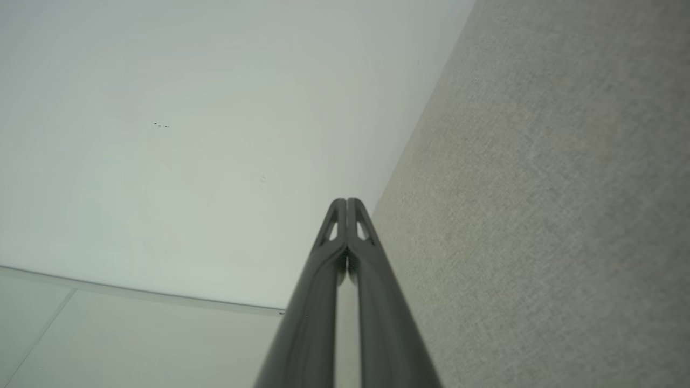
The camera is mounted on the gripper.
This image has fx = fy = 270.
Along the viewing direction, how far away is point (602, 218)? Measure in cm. Somewhere near 12.5cm.
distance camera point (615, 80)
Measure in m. I'd say 0.131m.
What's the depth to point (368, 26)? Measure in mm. Roughly 474mm from the viewpoint.
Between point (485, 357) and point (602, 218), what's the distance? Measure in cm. Roughly 11.4cm.
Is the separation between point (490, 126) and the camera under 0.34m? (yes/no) yes
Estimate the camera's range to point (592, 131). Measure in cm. Point (592, 131) sits about 13.9cm away.
